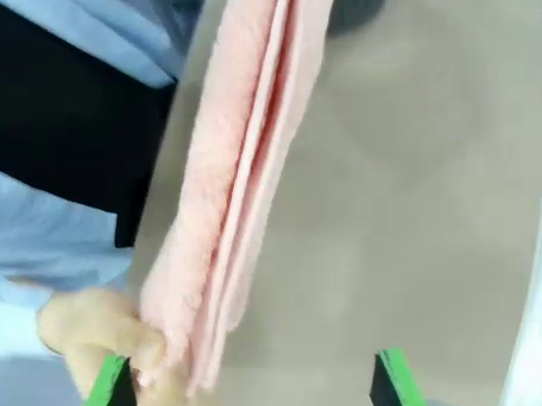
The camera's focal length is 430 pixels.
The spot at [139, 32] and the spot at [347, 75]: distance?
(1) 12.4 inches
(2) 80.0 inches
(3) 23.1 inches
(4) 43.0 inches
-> 1
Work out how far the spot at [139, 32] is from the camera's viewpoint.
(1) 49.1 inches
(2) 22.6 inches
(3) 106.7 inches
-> 2
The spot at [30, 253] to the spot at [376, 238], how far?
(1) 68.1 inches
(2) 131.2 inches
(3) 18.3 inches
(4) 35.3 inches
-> 3
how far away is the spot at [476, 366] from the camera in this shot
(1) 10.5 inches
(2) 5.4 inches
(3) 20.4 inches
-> 3
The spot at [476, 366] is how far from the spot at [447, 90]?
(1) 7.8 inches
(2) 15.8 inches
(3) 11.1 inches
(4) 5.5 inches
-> 2
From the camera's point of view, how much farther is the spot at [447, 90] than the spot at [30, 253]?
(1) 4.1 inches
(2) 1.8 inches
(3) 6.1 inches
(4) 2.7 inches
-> 1
